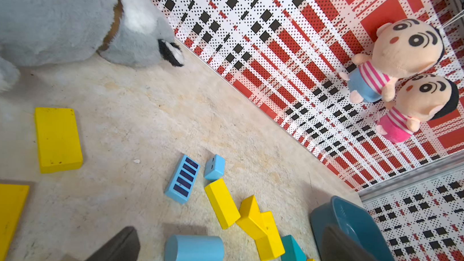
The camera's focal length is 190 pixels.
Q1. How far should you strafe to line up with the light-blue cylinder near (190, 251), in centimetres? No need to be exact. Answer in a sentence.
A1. It comes to 4 cm to the left.

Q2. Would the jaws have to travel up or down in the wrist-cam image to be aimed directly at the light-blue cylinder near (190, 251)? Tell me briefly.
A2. In the picture, down.

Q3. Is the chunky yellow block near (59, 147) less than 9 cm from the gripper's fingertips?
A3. no

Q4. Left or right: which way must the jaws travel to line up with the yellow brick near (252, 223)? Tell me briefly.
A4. Right!

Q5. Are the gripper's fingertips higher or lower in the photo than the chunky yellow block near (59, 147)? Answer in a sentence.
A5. The gripper's fingertips are lower in the photo.

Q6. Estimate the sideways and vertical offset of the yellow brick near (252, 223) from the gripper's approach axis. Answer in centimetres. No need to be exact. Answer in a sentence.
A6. It's 3 cm to the right and 16 cm down in the gripper's frame.

